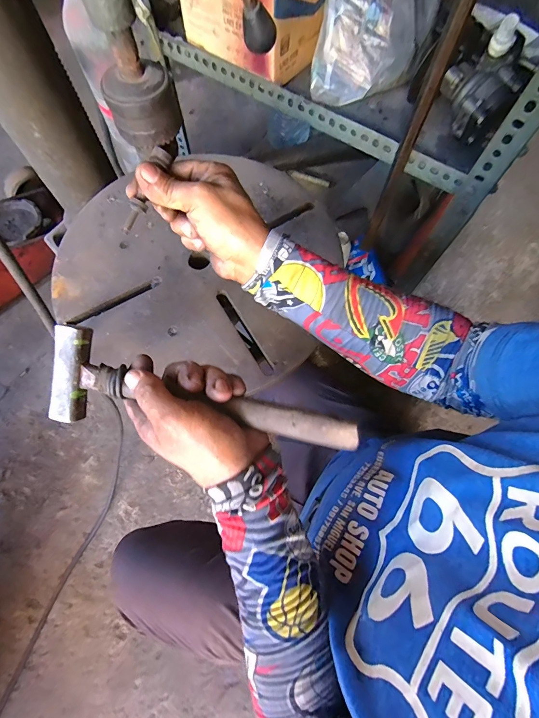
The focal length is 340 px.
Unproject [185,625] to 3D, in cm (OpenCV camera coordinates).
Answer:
(-10.9, 34.9, 44.6)

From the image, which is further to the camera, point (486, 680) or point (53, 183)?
point (53, 183)

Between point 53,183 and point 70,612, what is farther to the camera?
point 70,612

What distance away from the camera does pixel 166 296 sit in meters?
0.454

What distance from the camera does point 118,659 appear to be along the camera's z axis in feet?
2.337

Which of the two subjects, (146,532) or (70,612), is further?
(70,612)

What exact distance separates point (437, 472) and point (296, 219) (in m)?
0.392

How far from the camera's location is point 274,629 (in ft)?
0.796

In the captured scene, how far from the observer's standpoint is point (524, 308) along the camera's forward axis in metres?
1.019

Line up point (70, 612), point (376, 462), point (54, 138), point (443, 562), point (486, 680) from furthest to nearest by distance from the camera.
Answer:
point (70, 612)
point (54, 138)
point (376, 462)
point (443, 562)
point (486, 680)

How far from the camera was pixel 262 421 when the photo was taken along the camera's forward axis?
26.3 centimetres

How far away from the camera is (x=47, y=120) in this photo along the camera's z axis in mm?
419

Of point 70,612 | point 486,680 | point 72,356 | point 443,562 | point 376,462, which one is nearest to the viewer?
point 486,680

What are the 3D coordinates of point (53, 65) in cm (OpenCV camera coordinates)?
(-25.5, -34.6, 40.2)

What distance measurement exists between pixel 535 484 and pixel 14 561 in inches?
39.56

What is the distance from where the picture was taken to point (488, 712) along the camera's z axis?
0.146 metres

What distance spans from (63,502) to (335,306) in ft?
2.765

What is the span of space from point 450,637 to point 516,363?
0.606 feet

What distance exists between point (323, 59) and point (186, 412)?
601mm

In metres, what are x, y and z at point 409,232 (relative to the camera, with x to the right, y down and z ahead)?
(0.451, -0.407, 1.099)

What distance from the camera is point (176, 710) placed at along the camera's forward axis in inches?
26.79

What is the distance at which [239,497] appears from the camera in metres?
0.239

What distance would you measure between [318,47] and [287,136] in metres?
0.632
